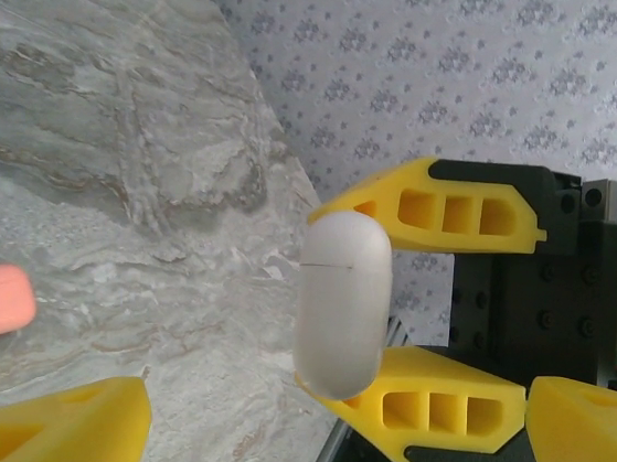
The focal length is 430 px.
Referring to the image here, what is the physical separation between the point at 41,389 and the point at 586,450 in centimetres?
32.0

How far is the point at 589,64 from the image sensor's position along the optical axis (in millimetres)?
623

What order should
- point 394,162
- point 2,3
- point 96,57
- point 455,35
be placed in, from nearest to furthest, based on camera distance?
point 2,3
point 96,57
point 455,35
point 394,162

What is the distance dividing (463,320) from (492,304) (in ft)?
0.055

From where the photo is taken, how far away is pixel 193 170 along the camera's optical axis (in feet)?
1.679

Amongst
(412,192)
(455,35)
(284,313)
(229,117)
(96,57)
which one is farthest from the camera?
(455,35)

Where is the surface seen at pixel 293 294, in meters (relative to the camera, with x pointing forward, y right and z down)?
(0.579, -0.020, 0.086)

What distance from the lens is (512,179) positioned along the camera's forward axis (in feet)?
0.392

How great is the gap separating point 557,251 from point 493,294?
36 millimetres

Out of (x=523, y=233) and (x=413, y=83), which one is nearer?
(x=523, y=233)

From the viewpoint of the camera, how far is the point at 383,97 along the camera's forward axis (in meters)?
0.750

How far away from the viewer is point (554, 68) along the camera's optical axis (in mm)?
641

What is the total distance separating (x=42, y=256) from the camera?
326 millimetres

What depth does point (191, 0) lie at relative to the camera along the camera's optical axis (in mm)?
666

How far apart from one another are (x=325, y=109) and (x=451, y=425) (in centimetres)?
72.8

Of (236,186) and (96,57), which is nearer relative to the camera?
(96,57)

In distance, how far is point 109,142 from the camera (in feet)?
1.385

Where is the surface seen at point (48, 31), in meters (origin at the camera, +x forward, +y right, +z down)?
(0.414, -0.244, -0.187)

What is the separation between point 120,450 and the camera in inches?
3.43

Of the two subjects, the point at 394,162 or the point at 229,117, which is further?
the point at 394,162

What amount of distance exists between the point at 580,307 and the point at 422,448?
6.3cm

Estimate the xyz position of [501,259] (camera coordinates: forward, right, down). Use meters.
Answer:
(0.153, 0.070, 0.010)

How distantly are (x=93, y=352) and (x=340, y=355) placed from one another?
29.4cm
